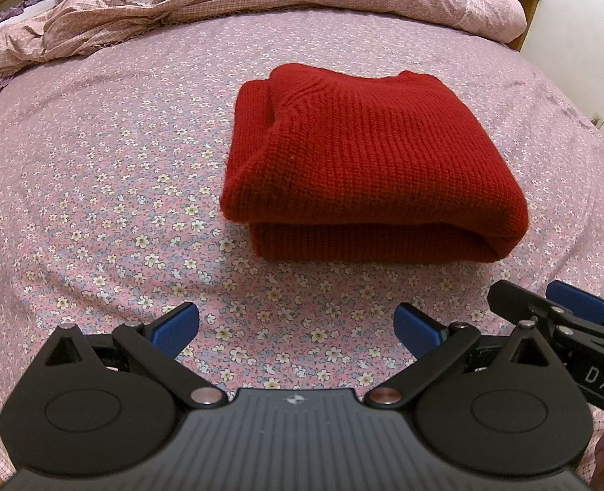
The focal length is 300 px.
Check the photo: how much farther is the pink floral sheet located at (x=95, y=191) than the red knitted sweater located at (x=370, y=163) (centimetres)? Leave out the unit.
8.8
How much farther into the scene does the surface at (x=212, y=216) lie than the surface at (x=431, y=245) (centimetres)? Leave out the unit.
3.2
Which lies at a shorter distance from the camera: the surface at (x=119, y=294) or the surface at (x=115, y=20)?
surface at (x=119, y=294)
Nearer to camera: the surface at (x=245, y=28), or the surface at (x=49, y=297)?
surface at (x=49, y=297)
How far apart are the surface at (x=212, y=216) and the surface at (x=49, y=297) in real space, point to point (centimetres)? Leave out the unit.
16.0
If you measured straight from the pink floral sheet located at (x=95, y=191) to the red knitted sweater located at (x=370, y=163) with a ruler, what would you get (centimetres)? Leave out the unit.
24.9
From the camera, how far is the surface at (x=411, y=243) (centimetres)? Leave out the unit.
20.2
